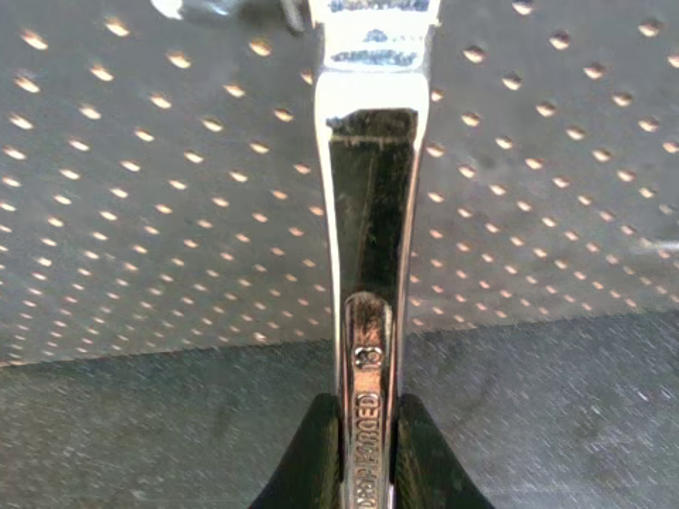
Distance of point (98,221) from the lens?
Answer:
208 millimeters.
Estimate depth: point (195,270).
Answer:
241 millimeters.
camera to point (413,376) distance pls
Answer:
287 millimeters.
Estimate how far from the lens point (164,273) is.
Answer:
243 millimeters.
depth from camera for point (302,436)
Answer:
80 millimeters.
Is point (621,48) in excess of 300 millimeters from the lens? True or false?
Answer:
False.
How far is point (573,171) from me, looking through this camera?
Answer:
181 millimeters.
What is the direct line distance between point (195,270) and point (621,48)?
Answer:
205 millimeters.
